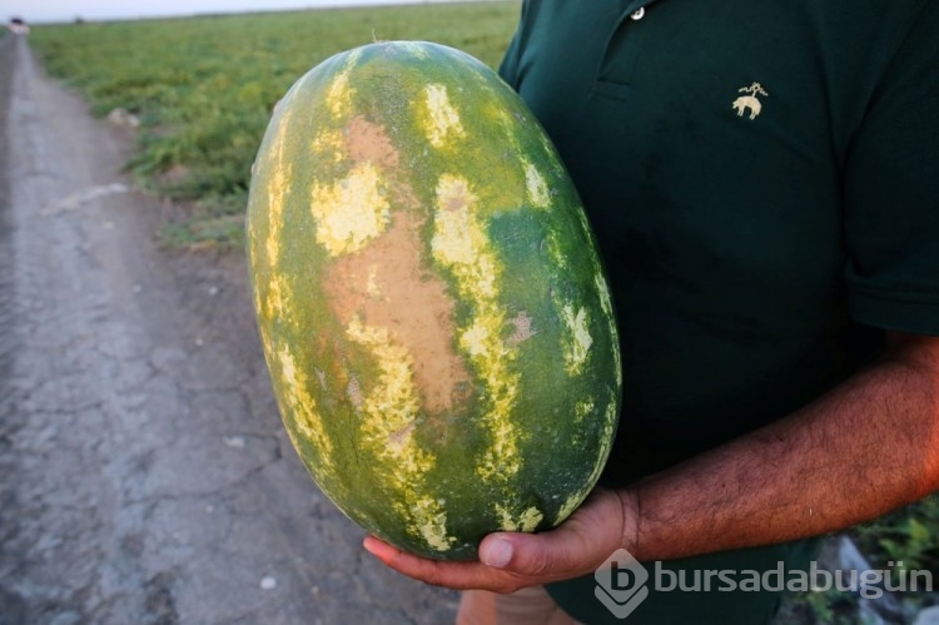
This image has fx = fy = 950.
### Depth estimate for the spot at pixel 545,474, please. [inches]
27.7

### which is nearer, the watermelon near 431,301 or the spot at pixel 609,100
watermelon near 431,301

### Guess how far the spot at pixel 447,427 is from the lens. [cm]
67.4

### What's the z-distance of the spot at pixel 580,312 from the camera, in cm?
70.1

